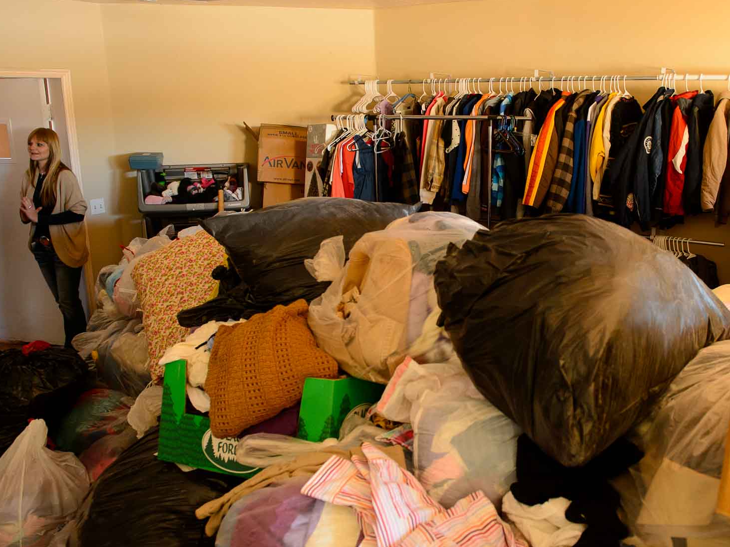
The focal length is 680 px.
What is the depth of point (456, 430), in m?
1.352
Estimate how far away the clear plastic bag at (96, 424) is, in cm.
259.6
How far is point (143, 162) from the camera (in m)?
4.684
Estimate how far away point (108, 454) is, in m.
2.445
